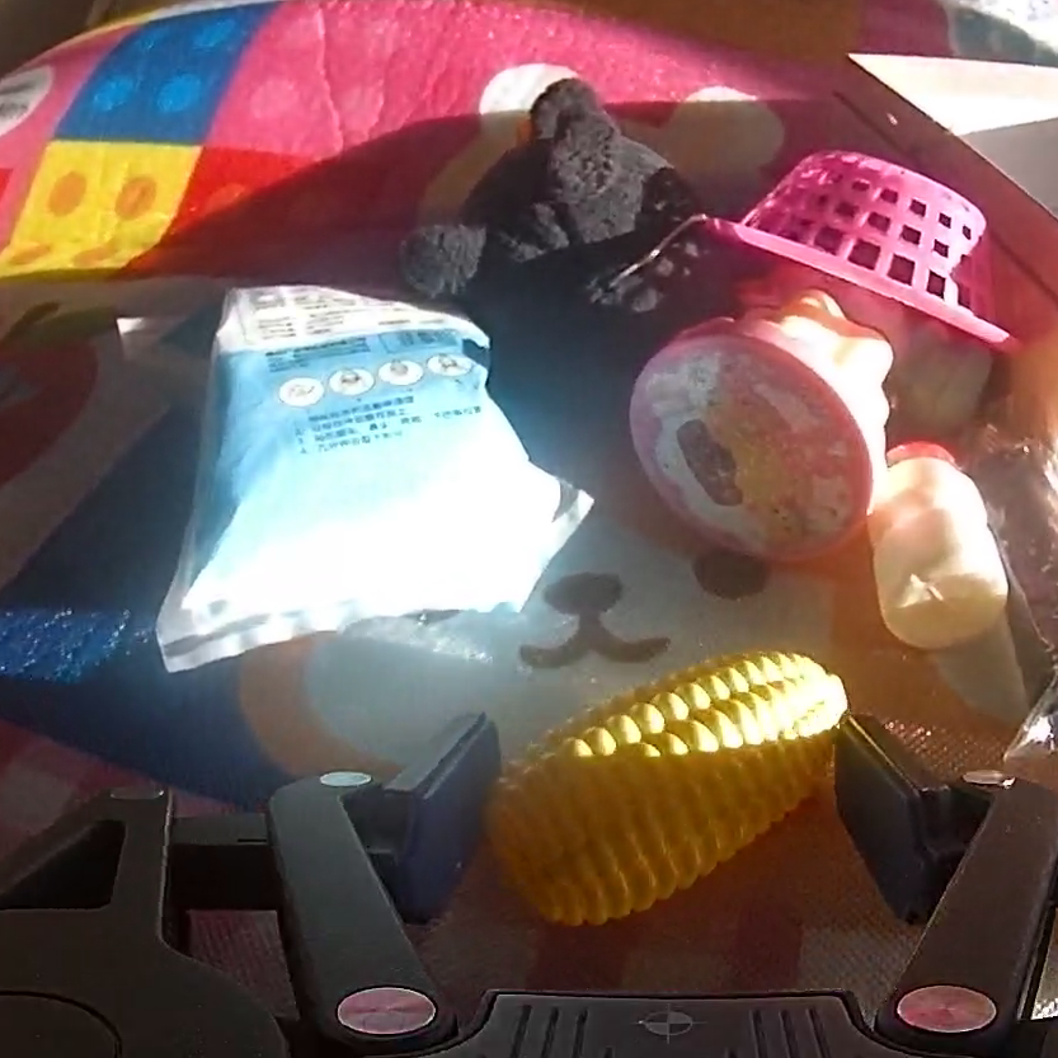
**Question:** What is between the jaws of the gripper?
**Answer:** A yellow toy ear of corn is between the jaws.

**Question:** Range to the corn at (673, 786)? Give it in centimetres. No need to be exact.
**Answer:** 14 cm

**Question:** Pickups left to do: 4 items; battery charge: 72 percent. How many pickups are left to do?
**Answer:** There are 4 items left to pick up.

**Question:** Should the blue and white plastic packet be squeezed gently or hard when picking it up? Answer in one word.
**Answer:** Gently

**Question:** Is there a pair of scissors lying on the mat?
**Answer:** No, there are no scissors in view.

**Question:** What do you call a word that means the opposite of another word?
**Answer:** An antonym

